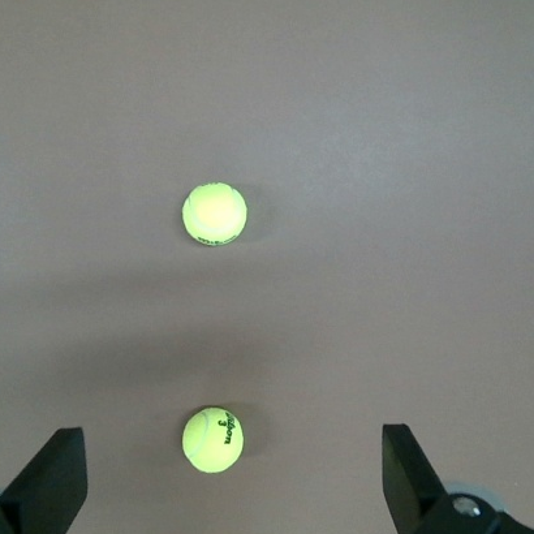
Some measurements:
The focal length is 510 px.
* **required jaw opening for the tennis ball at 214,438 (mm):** 65
